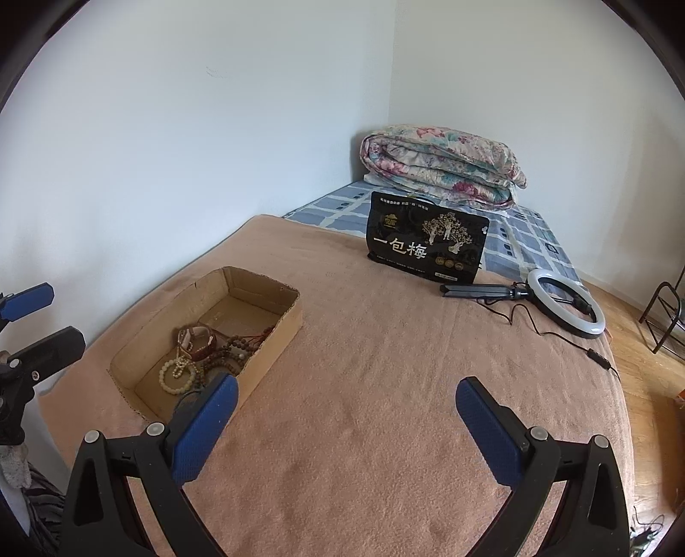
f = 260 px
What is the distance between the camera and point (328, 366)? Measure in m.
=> ~0.344 metres
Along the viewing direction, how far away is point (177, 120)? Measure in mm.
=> ~359 millimetres
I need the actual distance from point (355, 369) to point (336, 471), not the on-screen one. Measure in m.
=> ~0.141 metres
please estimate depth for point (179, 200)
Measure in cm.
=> ~45.6 centimetres
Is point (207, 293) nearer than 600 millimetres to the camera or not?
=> yes
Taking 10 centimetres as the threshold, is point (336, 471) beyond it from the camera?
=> yes
